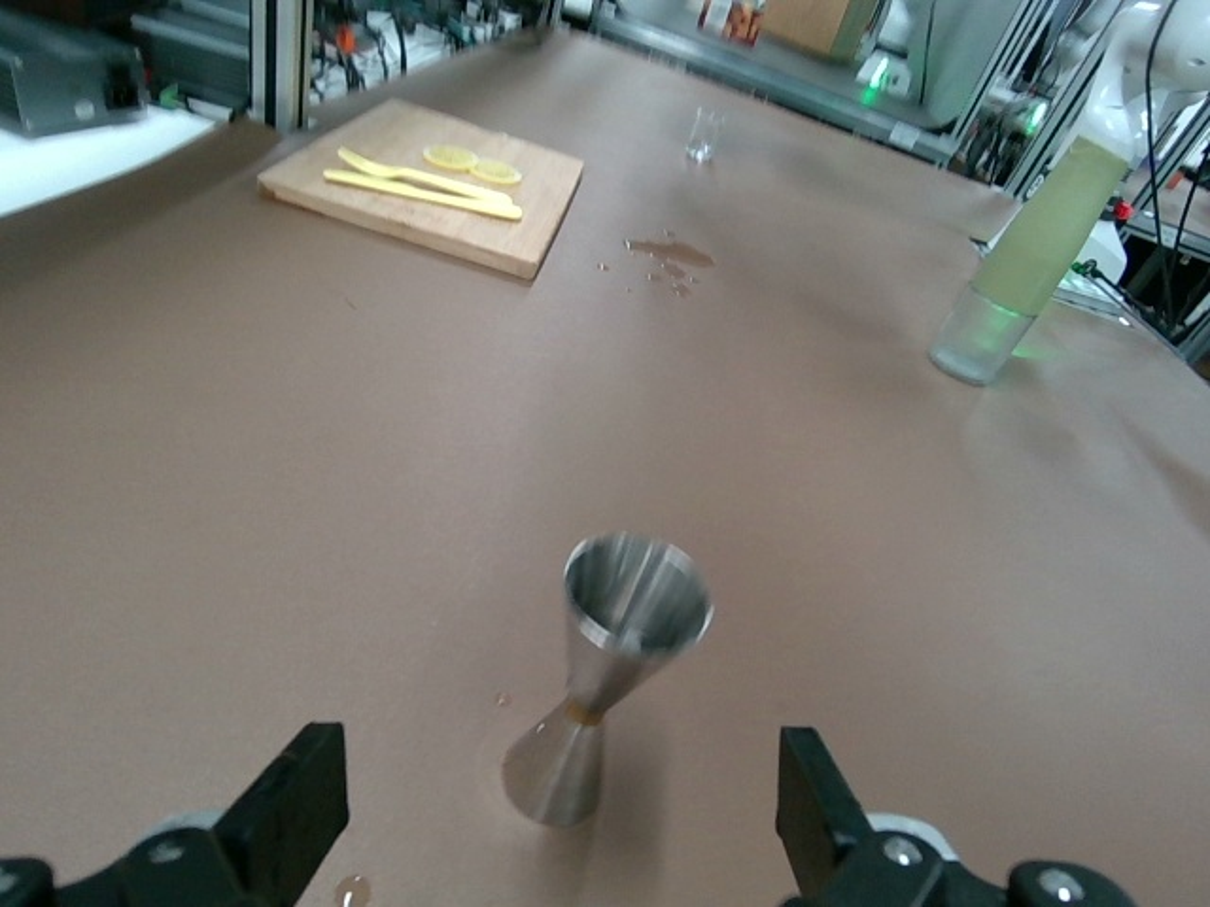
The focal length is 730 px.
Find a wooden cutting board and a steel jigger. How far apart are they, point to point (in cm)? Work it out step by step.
Wooden cutting board: at (535, 178), depth ~ 78.4 cm
Steel jigger: at (605, 669), depth ~ 24.8 cm
Offset in the image plane ~ 38.3 cm
Depth offset = 78.4 - 24.8 = 53.6 cm
Straight-line distance = sqrt(offset in the image plane**2 + depth offset**2) = sqrt(38.3**2 + 53.6**2) = 65.9 cm
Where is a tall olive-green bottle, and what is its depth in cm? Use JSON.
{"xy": [1031, 256], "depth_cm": 66.2}
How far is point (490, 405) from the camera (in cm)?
47.7
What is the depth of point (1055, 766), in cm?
37.9
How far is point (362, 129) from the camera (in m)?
0.748
